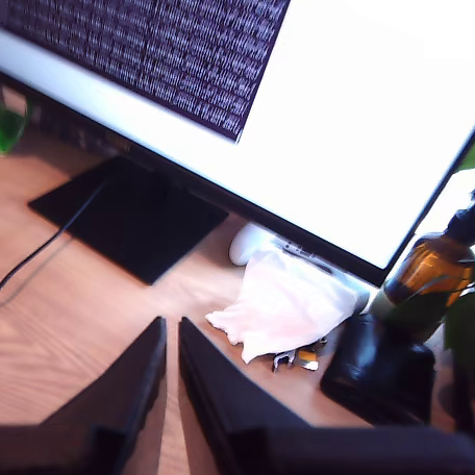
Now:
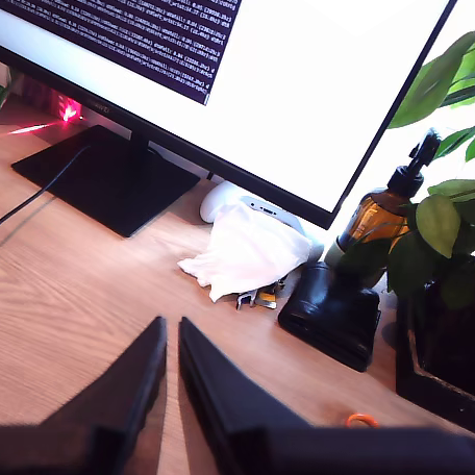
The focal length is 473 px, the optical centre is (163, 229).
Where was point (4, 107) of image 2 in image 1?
[22, 139]
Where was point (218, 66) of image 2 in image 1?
[251, 103]
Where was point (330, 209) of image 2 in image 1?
[382, 266]
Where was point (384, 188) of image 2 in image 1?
[441, 233]
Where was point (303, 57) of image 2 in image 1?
[351, 96]
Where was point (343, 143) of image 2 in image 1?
[398, 192]
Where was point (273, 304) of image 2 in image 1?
[313, 364]
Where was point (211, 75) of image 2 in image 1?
[244, 112]
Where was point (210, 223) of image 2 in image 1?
[242, 267]
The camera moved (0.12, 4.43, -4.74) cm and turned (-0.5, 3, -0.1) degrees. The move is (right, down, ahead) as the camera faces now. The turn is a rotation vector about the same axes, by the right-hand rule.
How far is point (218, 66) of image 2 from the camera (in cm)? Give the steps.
Match in image 1: (251, 103)
Lens distortion: small
With the camera's turn undone = (251, 103) rotated by (0.5, -3, 0.1) degrees = (226, 100)
Parallax in y = 100 - 66 = 34 px
Pixels from centre = 100 - 229 = -129 px
Depth = (focal length * move down - pixels from centre * move ahead) / parallax = (473 * 4.43 - (-129) * (-4.74)) / 34 = (2095.39 - 611.46) / 34 = 1483.93 / 34 = 43.6 cm
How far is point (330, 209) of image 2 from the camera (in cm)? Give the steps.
Match in image 1: (382, 266)
Lens distortion: small
With the camera's turn undone = (382, 266) rotated by (0.5, -3, 0.1) degrees = (352, 261)
Parallax in y = 261 - 209 = 52 px
Pixels from centre = 261 - 229 = 32 px
Depth = (focal length * move down - pixels from centre * move ahead) / parallax = (473 * 4.43 - 32 * (-4.74)) / 52 = (2095.39 - (-151.68)) / 52 = 2247.07 / 52 = 43.2 cm
